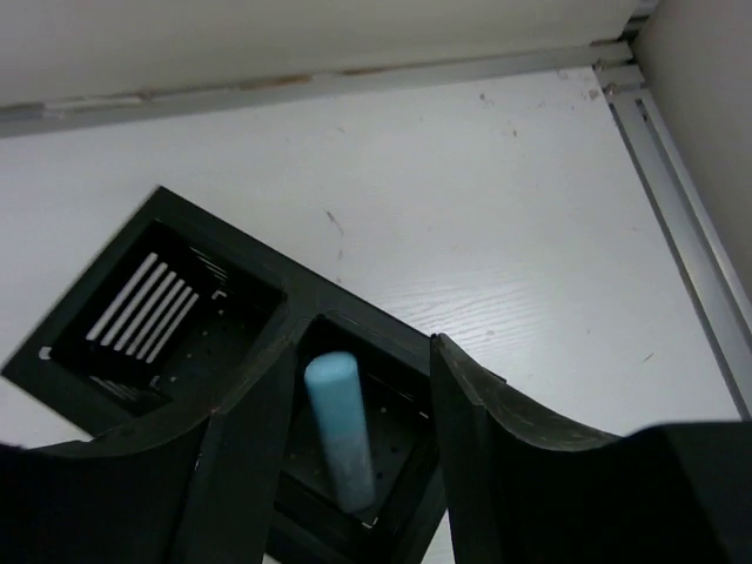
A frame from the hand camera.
The lateral offset of the blue highlighter from the gripper fingertips is 12 millimetres to the left.
The blue highlighter sits 212 millimetres from the camera.
